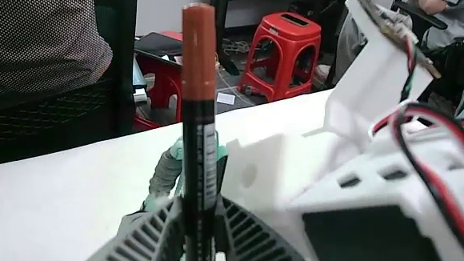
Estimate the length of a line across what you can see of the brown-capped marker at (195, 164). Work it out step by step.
Physical span ≈ 1.2 cm
Opposite edges: (182, 164), (217, 164)
Apparent span = 217 - 182 = 35 px
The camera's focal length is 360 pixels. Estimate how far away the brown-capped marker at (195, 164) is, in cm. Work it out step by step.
Depth = focal length × physical span / apparent span = 360 × 1.2 / 35 = 12.3 cm
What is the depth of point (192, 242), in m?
0.129
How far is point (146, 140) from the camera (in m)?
0.522
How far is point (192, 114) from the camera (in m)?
0.116
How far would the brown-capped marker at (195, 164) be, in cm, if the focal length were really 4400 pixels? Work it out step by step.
Depth = focal length × physical span / apparent span = 4400 × 1.2 / 35 = 150.9 cm
